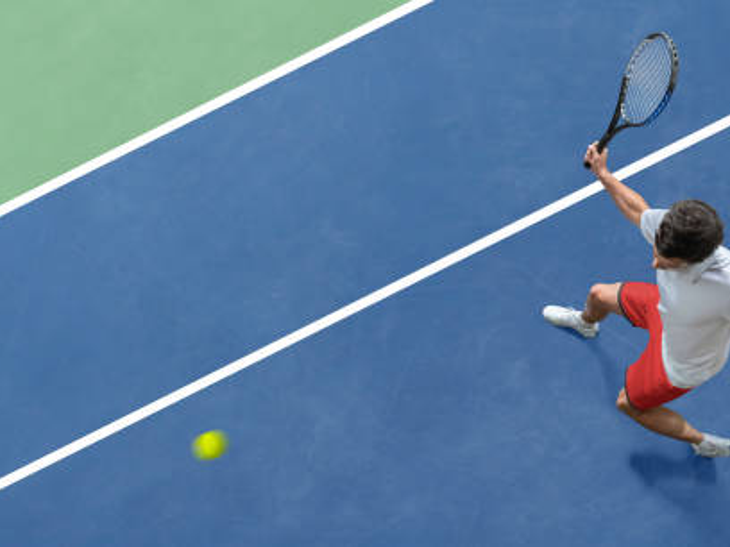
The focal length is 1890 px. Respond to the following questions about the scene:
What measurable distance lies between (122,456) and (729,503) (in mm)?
3409

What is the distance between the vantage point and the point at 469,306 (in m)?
10.9

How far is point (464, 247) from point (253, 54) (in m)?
1.94

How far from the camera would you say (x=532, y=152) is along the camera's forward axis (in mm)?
11320

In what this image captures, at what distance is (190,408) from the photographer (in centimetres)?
1082

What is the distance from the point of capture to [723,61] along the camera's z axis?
11.5 metres

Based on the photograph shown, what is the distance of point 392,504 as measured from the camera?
10.5 meters

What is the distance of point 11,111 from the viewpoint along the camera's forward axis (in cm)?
1177

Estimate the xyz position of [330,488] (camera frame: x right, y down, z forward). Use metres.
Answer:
(-0.19, 1.21, 10.59)

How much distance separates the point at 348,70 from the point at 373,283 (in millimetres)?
1487

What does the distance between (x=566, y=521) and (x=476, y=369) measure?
3.36 ft

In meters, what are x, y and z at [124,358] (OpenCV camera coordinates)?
(-1.39, 0.49, 10.99)

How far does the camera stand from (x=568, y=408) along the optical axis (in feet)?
34.9

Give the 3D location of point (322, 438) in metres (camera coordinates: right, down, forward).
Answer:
(-0.24, 0.94, 10.71)

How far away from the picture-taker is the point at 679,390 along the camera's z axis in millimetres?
9055

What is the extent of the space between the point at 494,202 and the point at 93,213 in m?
2.41

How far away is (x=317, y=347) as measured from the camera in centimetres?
1092

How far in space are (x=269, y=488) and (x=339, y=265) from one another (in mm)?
1406
